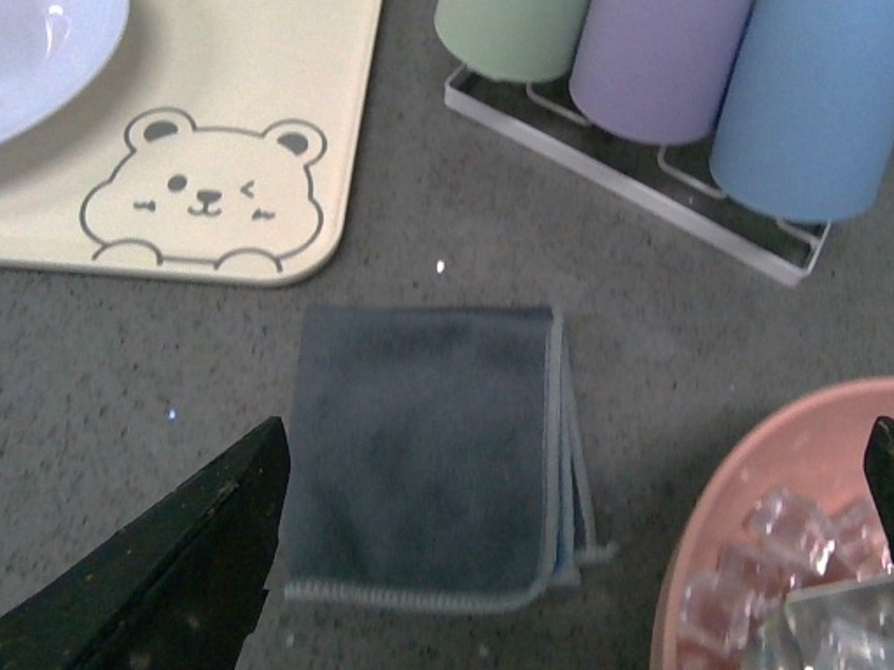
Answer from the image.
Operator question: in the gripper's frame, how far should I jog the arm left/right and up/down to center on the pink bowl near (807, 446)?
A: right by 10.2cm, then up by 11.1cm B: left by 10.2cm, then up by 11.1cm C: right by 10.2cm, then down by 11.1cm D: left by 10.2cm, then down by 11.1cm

C

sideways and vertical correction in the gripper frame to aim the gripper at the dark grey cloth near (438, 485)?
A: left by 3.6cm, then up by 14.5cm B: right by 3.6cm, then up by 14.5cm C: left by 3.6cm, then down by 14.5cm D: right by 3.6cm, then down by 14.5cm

C

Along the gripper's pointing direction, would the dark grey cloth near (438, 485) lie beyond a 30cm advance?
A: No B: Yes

A

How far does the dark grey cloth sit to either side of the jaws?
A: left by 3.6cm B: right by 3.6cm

A

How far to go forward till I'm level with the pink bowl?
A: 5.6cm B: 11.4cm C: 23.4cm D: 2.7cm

B

